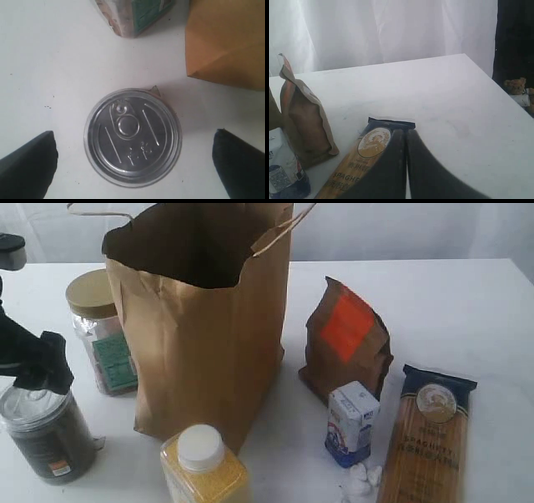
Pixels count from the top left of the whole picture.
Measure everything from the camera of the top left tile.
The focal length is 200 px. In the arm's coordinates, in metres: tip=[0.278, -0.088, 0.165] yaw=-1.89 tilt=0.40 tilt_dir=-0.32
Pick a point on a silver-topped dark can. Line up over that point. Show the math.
Silver-topped dark can: pixel (132, 138)
Going straight down, the gripper lands at: (133, 134)
Gap right in the picture ≈ -0.001 m
Gap up in the picture ≈ -0.003 m
Picture right, in the arm's axes = (cos(yaw), sin(yaw)) = (cos(-1.89), sin(-1.89)) = (-0.314, -0.949)
Picture up, in the arm's axes = (-sin(yaw), cos(yaw)) = (0.949, -0.314)
Move = gap right × picture right + gap up × picture up = -0.001 × (-0.314, -0.949) + (-0.003) × (0.949, -0.314) = (-0.003, 0.002) m
New position = tip + move = (0.278, -0.088) + (-0.003, 0.002) = (0.275, -0.086) m
Distance to move = √((-0.003)² + 0.002²) = 0.004 m
Lined up before moving (within 0.02 m)? 0.004 < 0.02, so yes
